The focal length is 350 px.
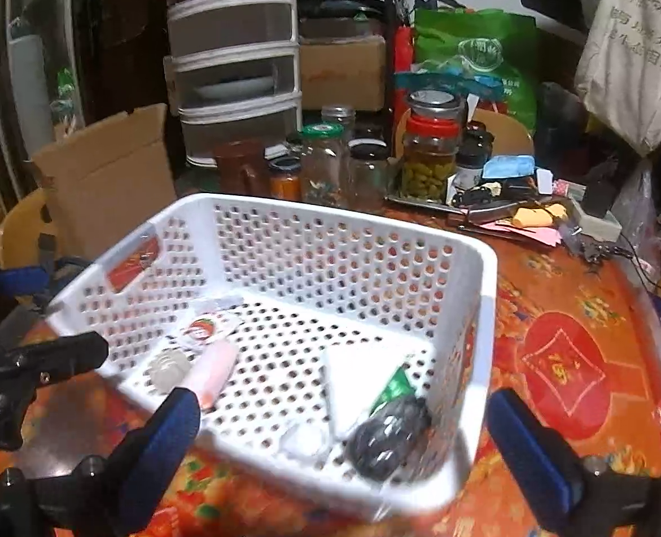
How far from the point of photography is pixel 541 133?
2.815ft

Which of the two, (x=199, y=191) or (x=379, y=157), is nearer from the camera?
(x=379, y=157)

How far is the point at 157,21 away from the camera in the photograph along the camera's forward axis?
875 mm

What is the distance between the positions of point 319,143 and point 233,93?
0.776 ft

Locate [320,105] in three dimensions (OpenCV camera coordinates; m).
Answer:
(-0.031, -0.473, 0.930)

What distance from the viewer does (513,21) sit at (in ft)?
2.250

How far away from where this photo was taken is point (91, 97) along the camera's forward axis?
742mm

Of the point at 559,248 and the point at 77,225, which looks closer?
the point at 77,225

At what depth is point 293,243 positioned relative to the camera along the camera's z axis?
334mm

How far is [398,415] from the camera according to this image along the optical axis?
0.222 meters

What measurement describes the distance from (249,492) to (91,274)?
0.220 metres

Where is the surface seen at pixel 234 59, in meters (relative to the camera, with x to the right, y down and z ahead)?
(-0.158, -0.343, 0.477)

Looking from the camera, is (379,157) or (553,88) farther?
(553,88)

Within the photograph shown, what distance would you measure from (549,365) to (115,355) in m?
0.431

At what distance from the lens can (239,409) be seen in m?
0.269

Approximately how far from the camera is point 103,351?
0.135 metres

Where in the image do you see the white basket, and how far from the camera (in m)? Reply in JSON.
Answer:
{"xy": [347, 218], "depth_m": 0.296}

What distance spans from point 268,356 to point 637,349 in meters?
0.443
